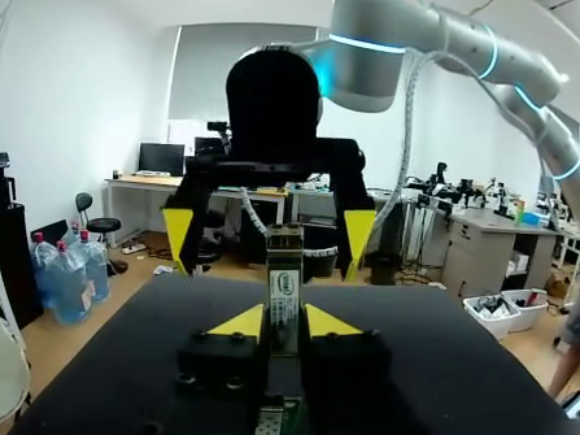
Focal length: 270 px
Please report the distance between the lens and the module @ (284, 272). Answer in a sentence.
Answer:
It's 0.11 meters away.
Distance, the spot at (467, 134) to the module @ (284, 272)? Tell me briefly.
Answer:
approx 3.48 meters
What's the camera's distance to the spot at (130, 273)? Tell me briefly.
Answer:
Estimated at 2.03 meters.
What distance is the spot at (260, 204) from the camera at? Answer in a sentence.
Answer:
The spot at (260, 204) sits about 2.39 meters away.
